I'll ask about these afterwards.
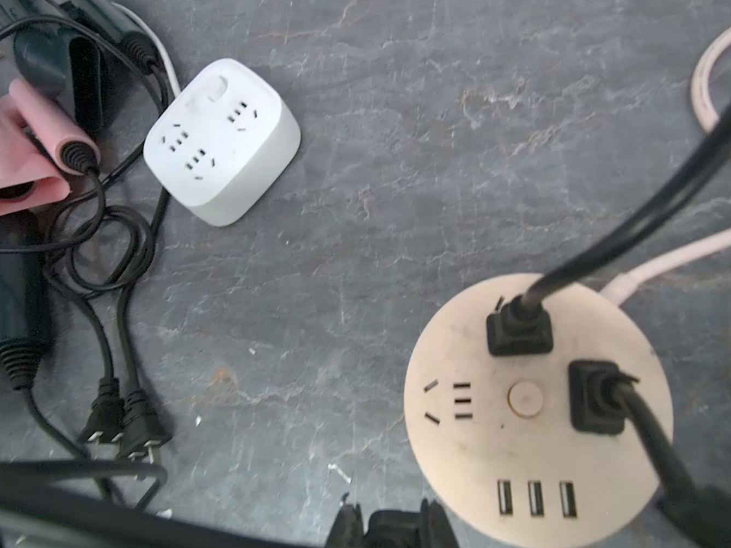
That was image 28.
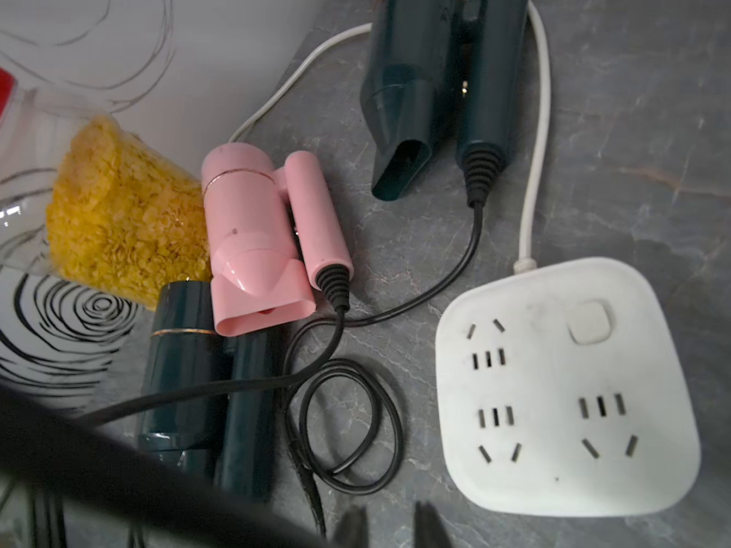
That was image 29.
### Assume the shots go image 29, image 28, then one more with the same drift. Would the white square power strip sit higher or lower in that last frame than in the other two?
Higher

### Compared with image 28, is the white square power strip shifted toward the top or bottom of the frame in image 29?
Bottom

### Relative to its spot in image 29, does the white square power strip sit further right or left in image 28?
Left

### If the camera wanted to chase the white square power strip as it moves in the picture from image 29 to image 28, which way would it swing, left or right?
Left

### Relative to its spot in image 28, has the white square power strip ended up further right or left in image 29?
Right

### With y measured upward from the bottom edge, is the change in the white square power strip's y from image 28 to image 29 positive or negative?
Negative

